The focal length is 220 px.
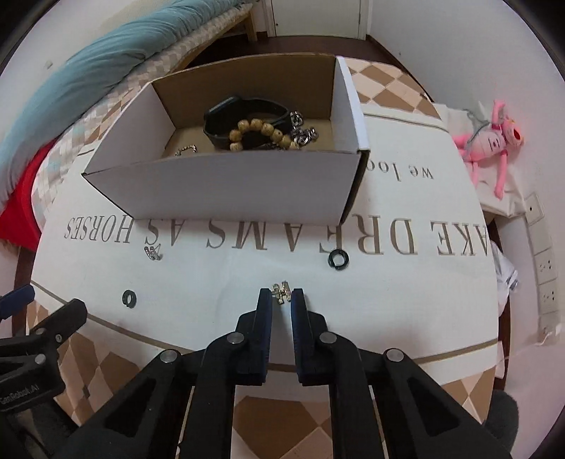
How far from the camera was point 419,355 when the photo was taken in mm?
107

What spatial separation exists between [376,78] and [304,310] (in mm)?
313

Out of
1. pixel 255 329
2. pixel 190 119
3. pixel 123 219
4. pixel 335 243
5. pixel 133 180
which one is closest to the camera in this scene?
pixel 255 329

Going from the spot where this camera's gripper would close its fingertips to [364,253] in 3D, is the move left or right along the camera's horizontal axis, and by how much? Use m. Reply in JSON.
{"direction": "right", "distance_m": 0.054}

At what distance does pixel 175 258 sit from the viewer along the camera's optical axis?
5.76 inches

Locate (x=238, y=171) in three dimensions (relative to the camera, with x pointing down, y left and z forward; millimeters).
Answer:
(-33, 20, 100)

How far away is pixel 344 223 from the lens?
14.4cm

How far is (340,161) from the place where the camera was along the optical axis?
0.086 m

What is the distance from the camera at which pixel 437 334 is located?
0.359 ft

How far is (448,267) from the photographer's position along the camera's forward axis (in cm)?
12.5

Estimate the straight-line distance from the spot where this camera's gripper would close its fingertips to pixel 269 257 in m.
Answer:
0.029

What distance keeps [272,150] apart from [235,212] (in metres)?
0.063

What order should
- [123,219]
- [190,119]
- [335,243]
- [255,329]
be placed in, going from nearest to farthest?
1. [255,329]
2. [335,243]
3. [123,219]
4. [190,119]

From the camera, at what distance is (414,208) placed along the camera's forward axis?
145 millimetres

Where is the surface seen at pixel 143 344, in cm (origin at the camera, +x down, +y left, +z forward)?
(7.7, 10.1, 12.3)

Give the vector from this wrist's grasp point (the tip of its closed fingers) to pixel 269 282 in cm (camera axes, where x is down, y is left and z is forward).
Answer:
(-1.0, 0.8, 0.5)

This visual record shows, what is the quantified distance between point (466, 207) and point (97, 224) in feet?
1.178

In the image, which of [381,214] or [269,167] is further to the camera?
[381,214]

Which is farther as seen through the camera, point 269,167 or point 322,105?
point 322,105

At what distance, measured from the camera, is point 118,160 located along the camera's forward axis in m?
0.131

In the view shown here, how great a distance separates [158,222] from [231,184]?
9.0cm

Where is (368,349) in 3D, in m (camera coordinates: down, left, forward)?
(0.067, -0.054, 0.113)

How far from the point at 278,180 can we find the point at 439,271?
128 mm

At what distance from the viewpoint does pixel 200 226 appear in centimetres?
15.4

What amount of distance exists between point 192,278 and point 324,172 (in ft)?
0.355

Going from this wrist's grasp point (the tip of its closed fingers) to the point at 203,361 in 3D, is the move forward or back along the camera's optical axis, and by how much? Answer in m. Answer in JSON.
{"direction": "back", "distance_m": 0.066}

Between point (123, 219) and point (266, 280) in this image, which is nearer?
point (266, 280)
